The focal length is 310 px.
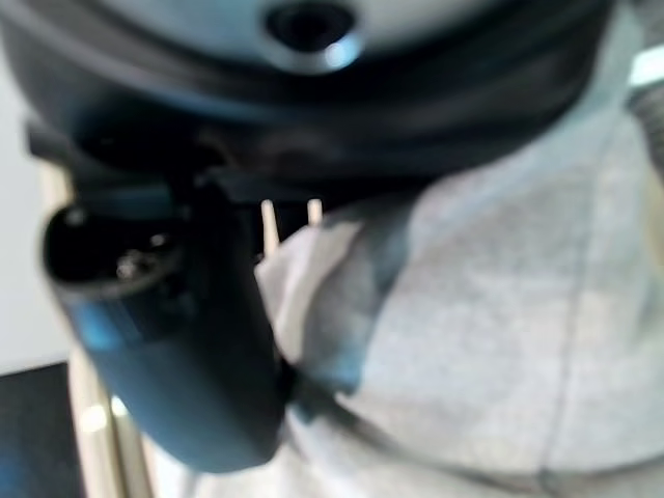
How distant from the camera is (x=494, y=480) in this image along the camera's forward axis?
0.075m

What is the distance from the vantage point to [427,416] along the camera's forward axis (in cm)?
8.0

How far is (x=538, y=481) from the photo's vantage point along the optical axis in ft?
0.242

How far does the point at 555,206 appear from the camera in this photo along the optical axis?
0.068 metres

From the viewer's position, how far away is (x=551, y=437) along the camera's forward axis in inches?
2.81

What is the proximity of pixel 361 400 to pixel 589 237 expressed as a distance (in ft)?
0.213

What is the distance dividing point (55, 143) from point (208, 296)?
0.122 ft

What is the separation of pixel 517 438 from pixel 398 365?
31mm

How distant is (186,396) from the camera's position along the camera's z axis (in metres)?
0.063

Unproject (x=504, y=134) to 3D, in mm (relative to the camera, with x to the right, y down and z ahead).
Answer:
(34, -25, 62)

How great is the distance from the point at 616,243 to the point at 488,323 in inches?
1.23

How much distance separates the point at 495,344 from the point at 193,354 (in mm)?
67

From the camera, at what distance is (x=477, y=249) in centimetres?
7.4

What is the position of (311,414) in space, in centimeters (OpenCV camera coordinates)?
(-0.5, 4.2, 8.5)

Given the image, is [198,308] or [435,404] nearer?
[198,308]

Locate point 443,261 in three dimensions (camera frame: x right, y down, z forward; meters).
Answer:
(0.027, 0.001, 0.076)

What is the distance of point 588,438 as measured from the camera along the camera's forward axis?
6.9cm

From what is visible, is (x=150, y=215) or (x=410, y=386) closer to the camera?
(x=150, y=215)

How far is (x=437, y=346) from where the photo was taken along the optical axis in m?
0.077

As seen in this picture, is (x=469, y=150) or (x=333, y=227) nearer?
(x=469, y=150)

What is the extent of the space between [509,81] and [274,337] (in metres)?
0.071
